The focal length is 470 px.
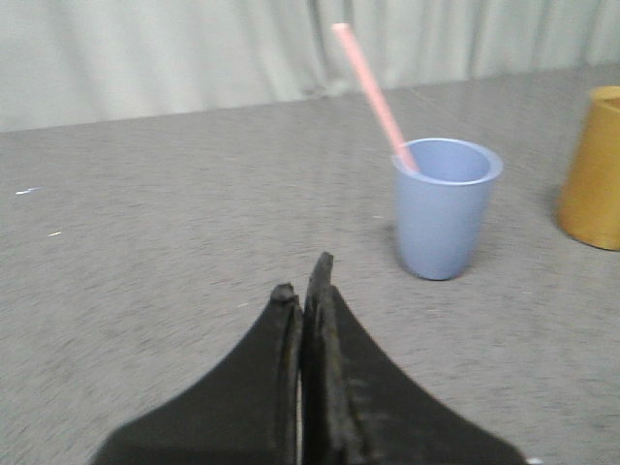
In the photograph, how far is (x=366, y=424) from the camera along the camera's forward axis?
2.47 inches

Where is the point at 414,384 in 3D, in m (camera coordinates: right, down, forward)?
(0.017, 0.028, 0.077)

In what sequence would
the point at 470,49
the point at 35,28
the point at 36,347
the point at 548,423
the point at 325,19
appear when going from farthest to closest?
the point at 470,49
the point at 325,19
the point at 35,28
the point at 36,347
the point at 548,423

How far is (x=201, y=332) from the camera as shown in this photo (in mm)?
364

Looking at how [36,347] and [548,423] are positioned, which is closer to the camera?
[548,423]

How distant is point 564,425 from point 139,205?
42.7cm

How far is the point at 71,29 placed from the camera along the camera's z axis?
0.62 meters

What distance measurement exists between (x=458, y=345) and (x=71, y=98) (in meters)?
0.61

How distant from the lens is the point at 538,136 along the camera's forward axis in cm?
65.6

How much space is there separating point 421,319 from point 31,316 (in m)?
0.31

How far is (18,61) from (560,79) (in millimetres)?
852

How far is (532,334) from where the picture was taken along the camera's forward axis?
0.36 m

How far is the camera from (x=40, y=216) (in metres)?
0.50

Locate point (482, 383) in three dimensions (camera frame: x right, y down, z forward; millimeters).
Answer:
(117, 117, 325)

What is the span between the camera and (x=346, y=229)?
1.560ft

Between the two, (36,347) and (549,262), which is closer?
(36,347)

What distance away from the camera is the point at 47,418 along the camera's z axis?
30.5 centimetres

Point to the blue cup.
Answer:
(445,207)
